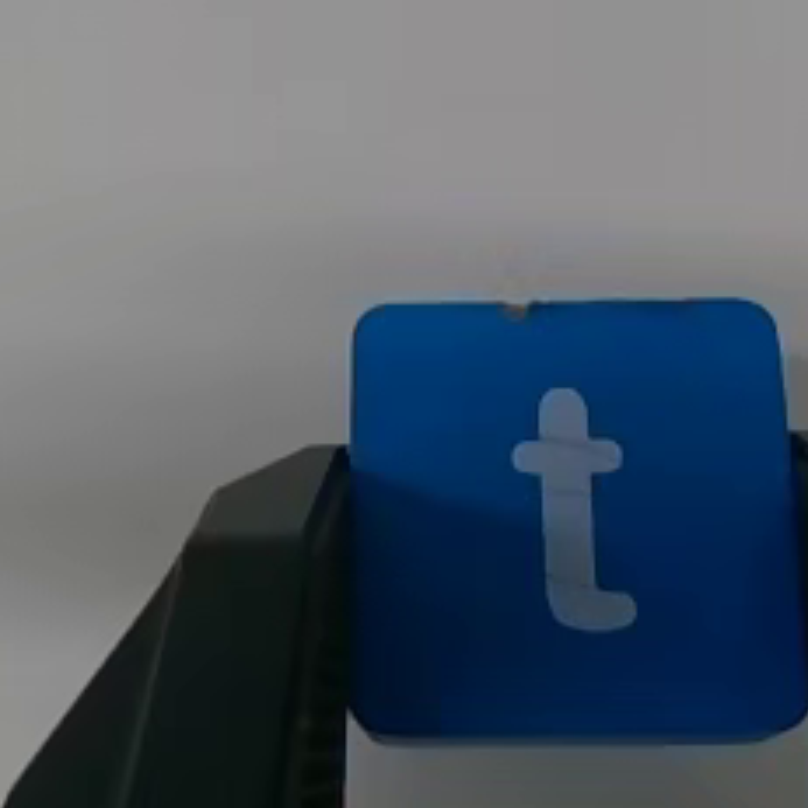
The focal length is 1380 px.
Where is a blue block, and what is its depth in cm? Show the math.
Location: (568, 515)
Edges: (576, 306), (583, 740)
Span in the image = sqrt((583 - 576)^2 + (740 - 306)^2) = 434 px
Physical span: about 3.0 cm
Depth = focal length * physical span / span in the image = 1380 * 3.0 / 434 = 9.5 cm
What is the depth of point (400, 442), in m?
0.10
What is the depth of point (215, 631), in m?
0.07
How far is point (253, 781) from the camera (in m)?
0.06
